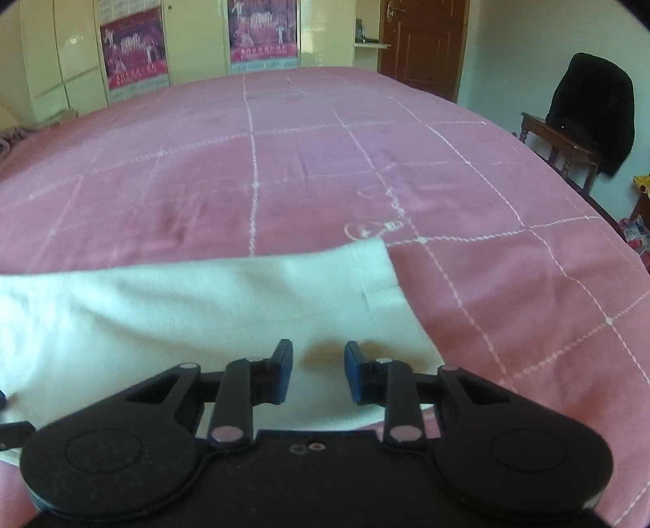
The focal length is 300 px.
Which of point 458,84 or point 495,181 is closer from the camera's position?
point 495,181

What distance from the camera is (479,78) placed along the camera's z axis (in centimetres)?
186.8

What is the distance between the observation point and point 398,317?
172 millimetres

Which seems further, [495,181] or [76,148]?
[76,148]

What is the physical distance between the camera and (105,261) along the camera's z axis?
242 mm

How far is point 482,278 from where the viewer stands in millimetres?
217

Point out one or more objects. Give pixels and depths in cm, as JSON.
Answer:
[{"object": "bed", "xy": [284, 162], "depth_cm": 35.0}]

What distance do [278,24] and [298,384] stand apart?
1.814 meters

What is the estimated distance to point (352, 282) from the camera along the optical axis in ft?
0.636

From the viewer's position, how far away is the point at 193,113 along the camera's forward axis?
52.8cm

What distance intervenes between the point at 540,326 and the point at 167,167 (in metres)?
0.455

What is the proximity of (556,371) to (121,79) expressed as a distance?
2019mm

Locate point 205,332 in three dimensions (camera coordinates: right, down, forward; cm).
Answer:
(-7.1, 3.5, 17.9)

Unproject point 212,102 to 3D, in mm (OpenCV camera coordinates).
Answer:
(-257, -419, 610)

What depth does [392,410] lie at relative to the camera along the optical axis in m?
0.068

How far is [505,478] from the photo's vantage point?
38 millimetres

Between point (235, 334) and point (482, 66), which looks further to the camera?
point (482, 66)

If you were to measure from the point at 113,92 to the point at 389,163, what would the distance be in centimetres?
179.0
